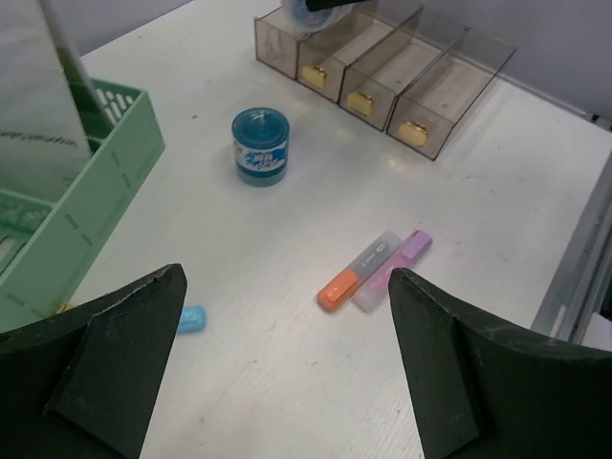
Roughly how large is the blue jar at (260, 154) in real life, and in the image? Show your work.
Physical span ≈ 8.9 cm
Edges: (260, 107), (260, 185)
Apparent span = 185 - 107 = 78 px
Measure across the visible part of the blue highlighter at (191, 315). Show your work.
Physical span ≈ 2.4 cm
Edges: (191, 306), (191, 332)
Apparent span = 332 - 306 = 26 px
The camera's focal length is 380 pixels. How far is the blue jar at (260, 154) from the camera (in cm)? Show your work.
Depth = focal length * physical span / apparent span = 380 * 8.9 / 78 = 43.4 cm
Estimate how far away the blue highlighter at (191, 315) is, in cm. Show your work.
Depth = focal length * physical span / apparent span = 380 * 2.4 / 26 = 35.1 cm
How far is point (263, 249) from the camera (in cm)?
41.5
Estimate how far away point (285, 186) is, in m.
0.461
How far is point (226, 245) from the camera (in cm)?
41.5
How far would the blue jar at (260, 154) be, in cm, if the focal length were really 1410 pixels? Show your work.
Depth = focal length * physical span / apparent span = 1410 * 8.9 / 78 = 160.9 cm
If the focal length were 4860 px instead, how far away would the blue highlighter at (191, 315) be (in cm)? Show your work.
Depth = focal length * physical span / apparent span = 4860 * 2.4 / 26 = 448.6 cm
